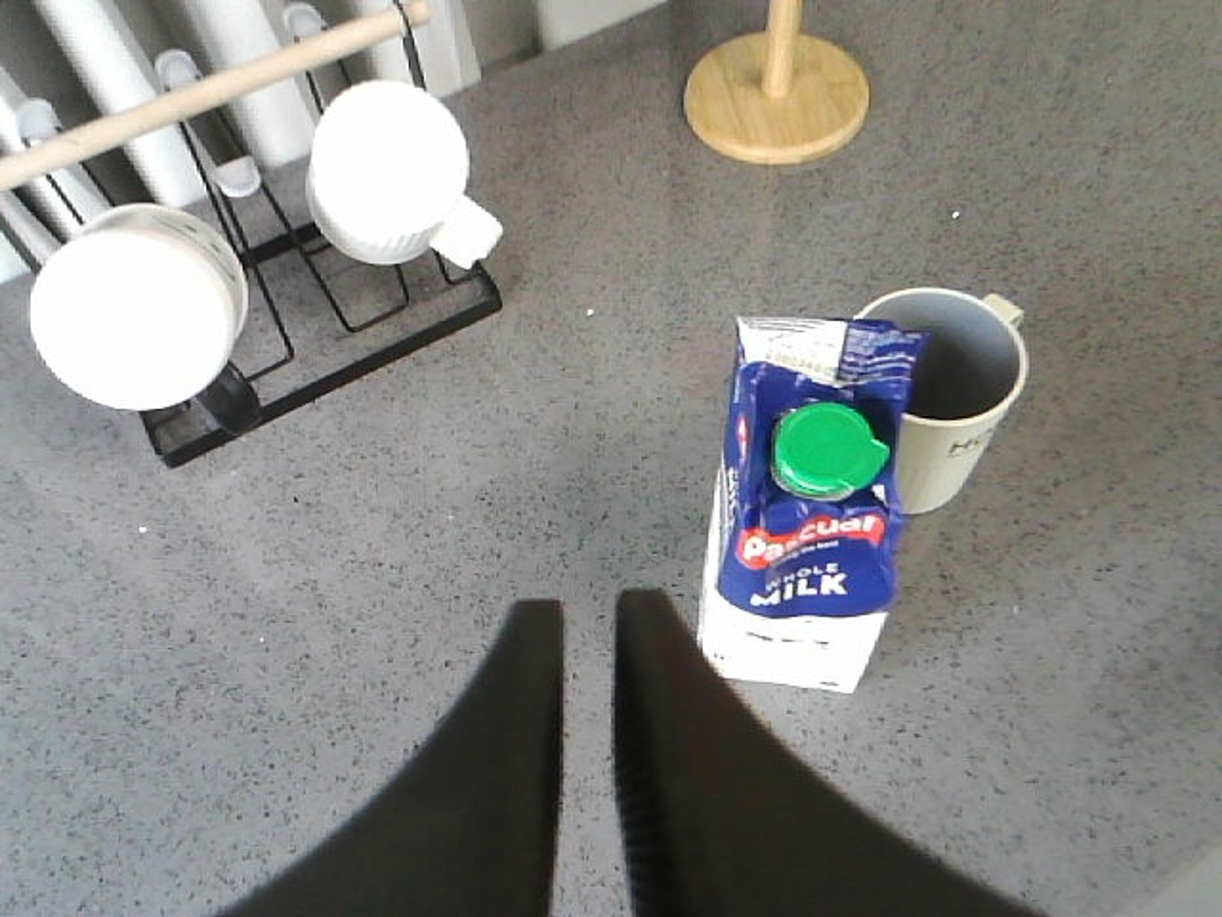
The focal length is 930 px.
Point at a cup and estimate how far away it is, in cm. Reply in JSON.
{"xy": [946, 392], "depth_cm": 50.7}
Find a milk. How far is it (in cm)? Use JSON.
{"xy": [812, 505], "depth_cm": 32.0}
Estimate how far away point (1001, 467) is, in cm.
52.1
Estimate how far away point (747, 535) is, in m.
0.325
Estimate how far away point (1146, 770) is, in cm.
43.2
